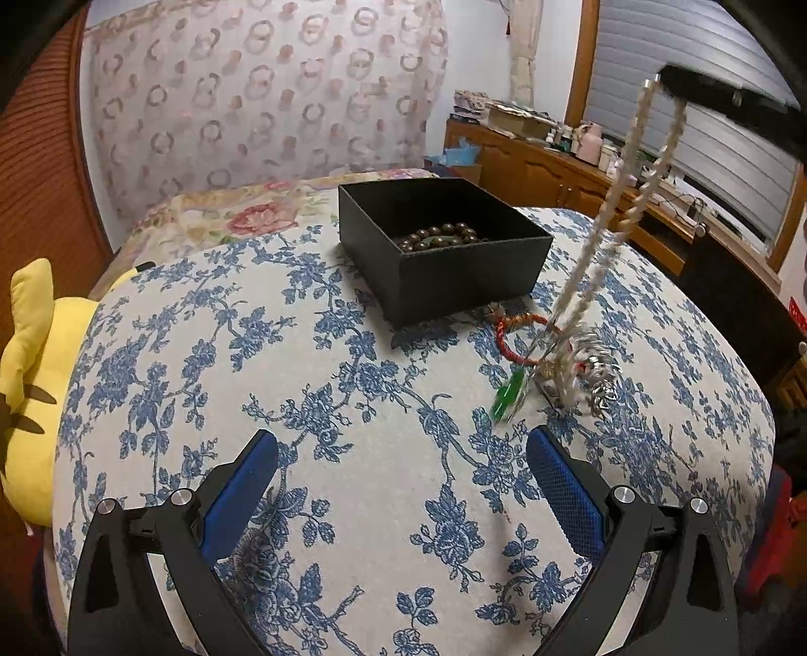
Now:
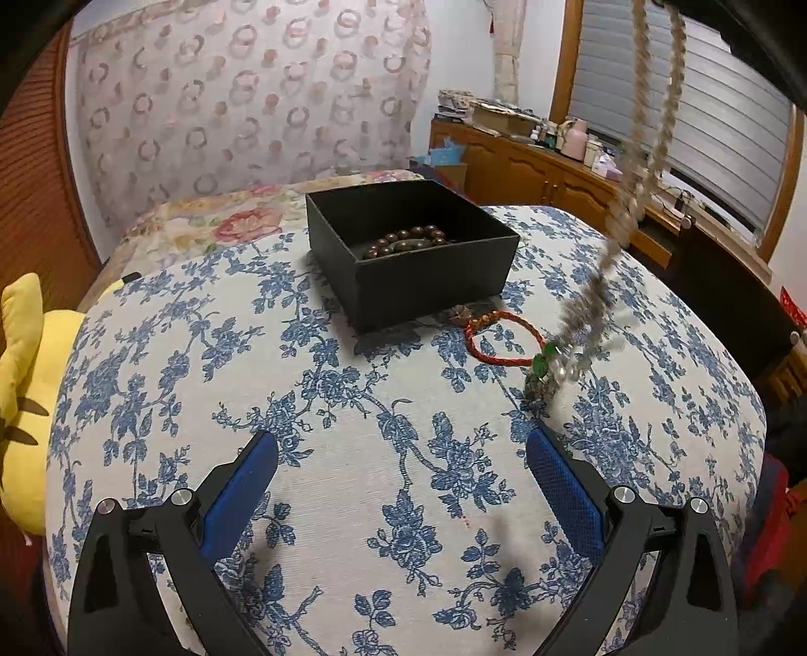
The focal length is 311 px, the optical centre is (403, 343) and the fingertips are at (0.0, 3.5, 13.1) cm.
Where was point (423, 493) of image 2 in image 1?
[466, 488]
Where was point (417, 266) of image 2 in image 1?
[455, 261]
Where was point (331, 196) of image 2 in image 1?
[362, 189]
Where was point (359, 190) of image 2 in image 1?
[390, 185]
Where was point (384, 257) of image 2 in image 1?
[424, 251]
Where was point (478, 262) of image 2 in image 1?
[513, 261]
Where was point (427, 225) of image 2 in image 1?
[457, 223]
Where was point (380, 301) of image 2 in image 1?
[418, 295]
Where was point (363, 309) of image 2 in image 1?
[402, 302]
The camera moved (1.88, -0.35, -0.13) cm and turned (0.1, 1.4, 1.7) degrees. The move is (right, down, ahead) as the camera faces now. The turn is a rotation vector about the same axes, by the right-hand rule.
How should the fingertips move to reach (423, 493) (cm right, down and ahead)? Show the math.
Same point in image 1: (466, 488)
Lens distortion: too large to triangulate
Depth by eye ≈ 13.6 cm
Right of the camera ≈ 1.0 cm
Down from the camera ≈ 7.2 cm
Offset = (right, down, depth) - fingertips = (1.0, 7.2, 13.6) - (0.0, 3.5, 13.1) = (1.0, 3.7, 0.5) cm
Between the fingers? no
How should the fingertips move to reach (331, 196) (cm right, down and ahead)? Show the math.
Same point in image 1: (362, 189)
Lens distortion: too large to triangulate
Depth by eye ≈ 24.3 cm
Right of the camera ≈ -6.2 cm
Down from the camera ≈ -12.7 cm
Offset = (right, down, depth) - fingertips = (-6.2, -12.7, 24.3) - (0.0, 3.5, 13.1) = (-6.2, -16.2, 11.2) cm
Between the fingers? no
